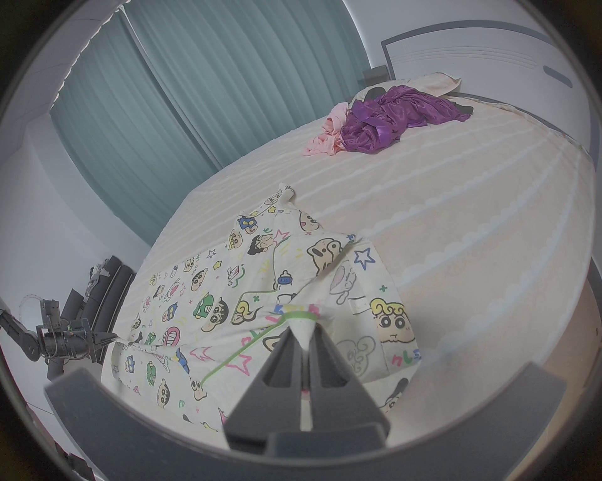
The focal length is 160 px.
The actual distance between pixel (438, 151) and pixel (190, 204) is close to 114 cm.
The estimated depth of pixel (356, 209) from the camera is 24 cm.
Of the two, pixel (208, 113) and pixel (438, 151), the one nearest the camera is pixel (438, 151).
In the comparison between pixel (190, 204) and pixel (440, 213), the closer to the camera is pixel (440, 213).
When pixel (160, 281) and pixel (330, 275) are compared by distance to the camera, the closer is pixel (330, 275).
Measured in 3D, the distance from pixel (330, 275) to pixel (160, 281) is 48 cm.
